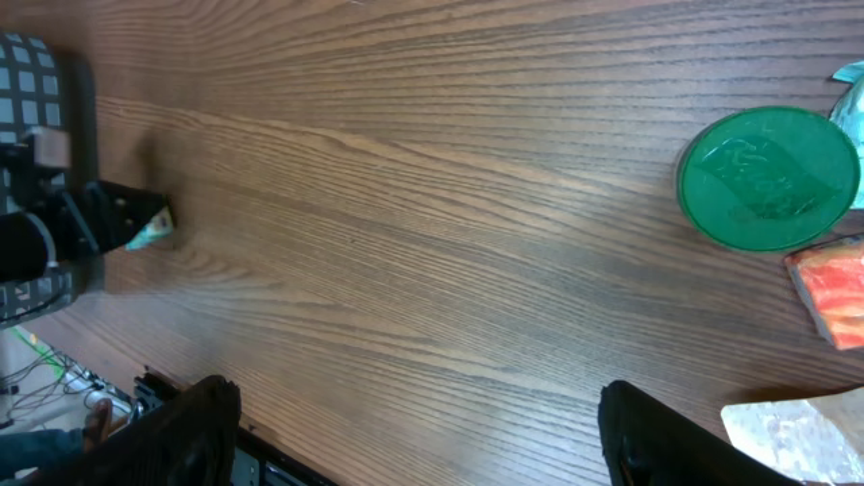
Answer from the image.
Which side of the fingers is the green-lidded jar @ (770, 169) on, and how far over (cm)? right by 15.1cm
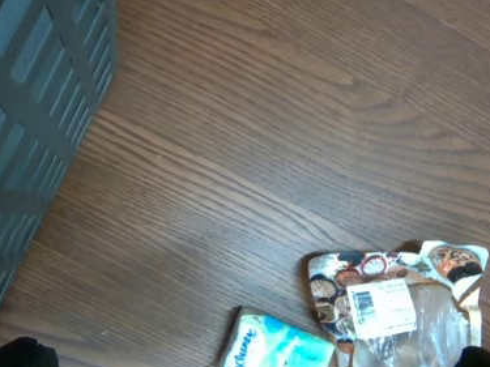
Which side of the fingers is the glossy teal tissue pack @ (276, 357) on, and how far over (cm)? right by 2.0cm
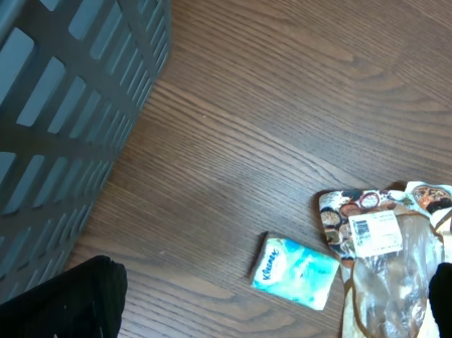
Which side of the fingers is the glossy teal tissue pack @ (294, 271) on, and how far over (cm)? right by 2.0cm
